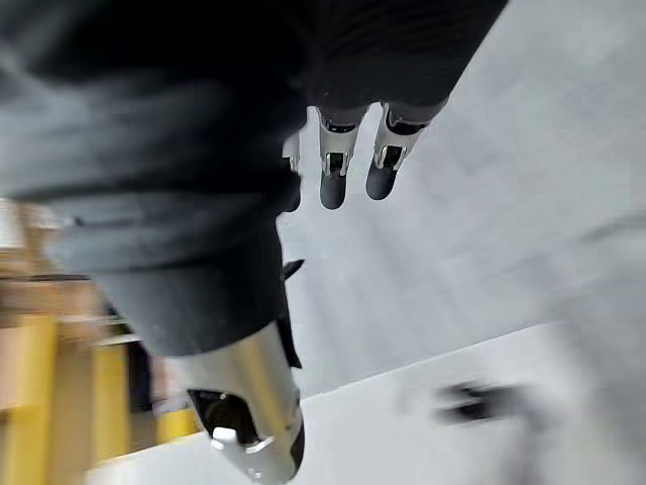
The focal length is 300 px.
Along the viewing direction, how far away is pixel <236, 461>? 85 mm
How far is it from pixel <439, 227> over to pixel <355, 303>? 353 mm
Which is farther out, pixel <239, 308> or pixel <446, 257>? pixel <446, 257>
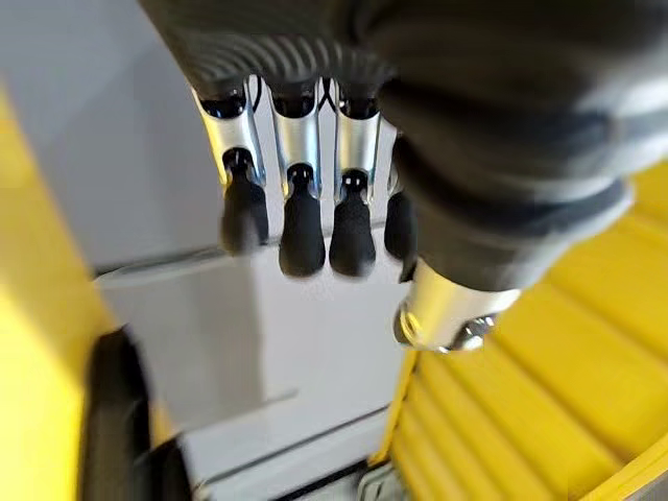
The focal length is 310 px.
Along the viewing direction, how far away is pixel <283, 376>? 1098 mm
How far is it from pixel <355, 150> over to pixel <283, 376>? 1092 mm
Which is farther out, pixel <496, 305> or pixel <355, 150>? pixel <355, 150>
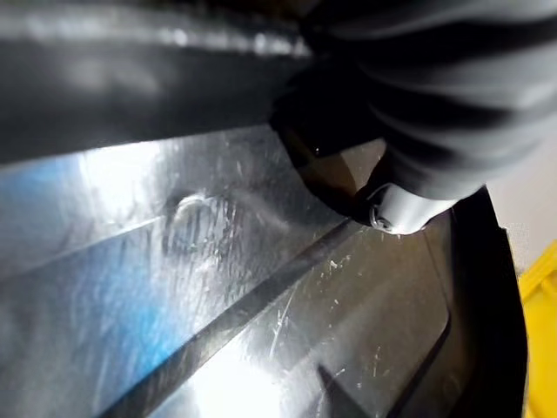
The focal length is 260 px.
Along the viewing direction, how far away is pixel <324, 397>? 102 mm
How far is it from pixel <324, 397> over to pixel <266, 222>? 72 mm
Which is farther out, pixel <379, 263> or pixel <137, 401>? pixel <379, 263>
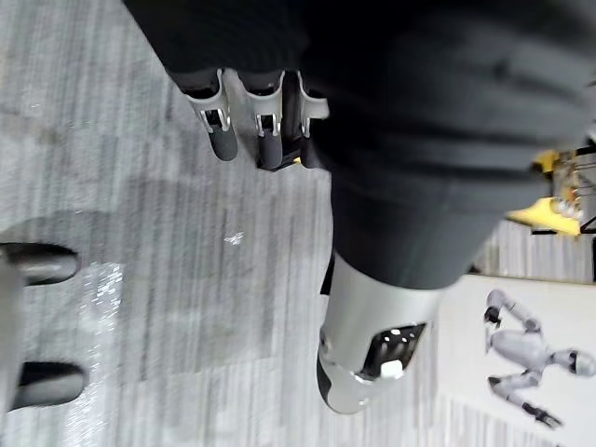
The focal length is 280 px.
Along the viewing direction, how far away is pixel <278, 175>? 672 mm
How far is it from pixel <202, 151> over to pixel <575, 289>? 1011 mm
Which is farther out, pixel <361, 328> or pixel <47, 430>? pixel <47, 430>
